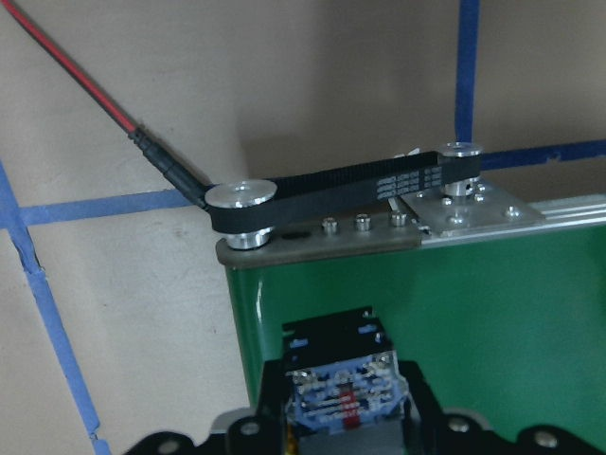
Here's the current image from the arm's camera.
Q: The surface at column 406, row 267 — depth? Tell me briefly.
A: Estimated at 180mm.
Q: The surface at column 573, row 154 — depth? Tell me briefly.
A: Estimated at 247mm.
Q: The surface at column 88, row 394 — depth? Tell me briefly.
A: Estimated at 275mm.
